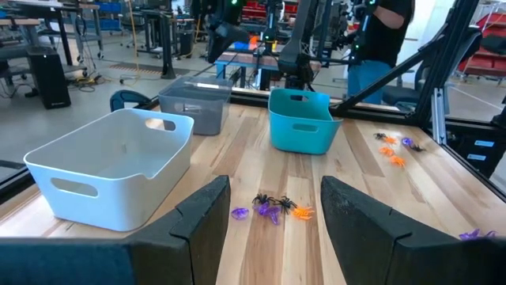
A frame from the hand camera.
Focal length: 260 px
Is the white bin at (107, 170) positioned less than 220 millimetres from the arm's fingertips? no
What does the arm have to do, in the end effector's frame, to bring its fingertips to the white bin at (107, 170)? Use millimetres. left 246 millimetres, then down 122 millimetres, then forward 271 millimetres
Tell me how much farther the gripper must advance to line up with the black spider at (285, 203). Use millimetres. 225 millimetres
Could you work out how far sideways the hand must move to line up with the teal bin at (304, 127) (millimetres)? right 82 millimetres
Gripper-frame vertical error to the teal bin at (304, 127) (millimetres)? down 78 millimetres
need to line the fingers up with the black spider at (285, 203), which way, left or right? right
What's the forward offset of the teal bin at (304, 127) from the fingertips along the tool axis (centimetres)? 37 centimetres
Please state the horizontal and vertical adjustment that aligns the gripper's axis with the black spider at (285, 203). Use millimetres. right 34 millimetres, then down 151 millimetres
